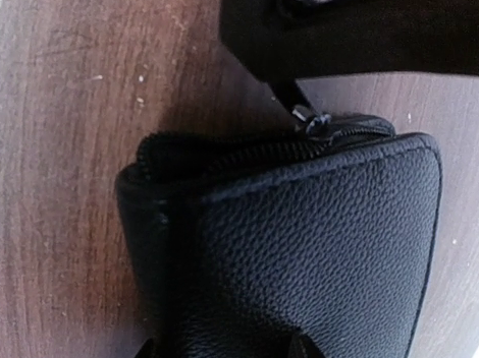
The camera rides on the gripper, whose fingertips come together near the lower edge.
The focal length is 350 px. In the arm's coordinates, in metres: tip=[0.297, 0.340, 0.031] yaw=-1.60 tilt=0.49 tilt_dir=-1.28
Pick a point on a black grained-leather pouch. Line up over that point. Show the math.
Black grained-leather pouch: at (268, 238)
Going straight down, the gripper lands at: (227, 354)
Error right in the image ≈ 0.005 m
Error up in the image ≈ 0.043 m
Image right, in the arm's axes = (cos(yaw), sin(yaw)) = (cos(-1.60), sin(-1.60)) = (-0.029, -1.000)
Image up, in the arm's axes = (-sin(yaw), cos(yaw)) = (1.000, -0.029)
Move = error right × image right + error up × image up = 0.005 × (-0.029, -1.000) + 0.043 × (1.000, -0.029) = (0.043, -0.006) m
New position = tip + move = (0.297, 0.340) + (0.043, -0.006) = (0.340, 0.334) m
Length of the move = √(0.043² + (-0.006)²) = 0.043 m
Already lined up (within 0.02 m)? 0.043 ≥ 0.02, so no
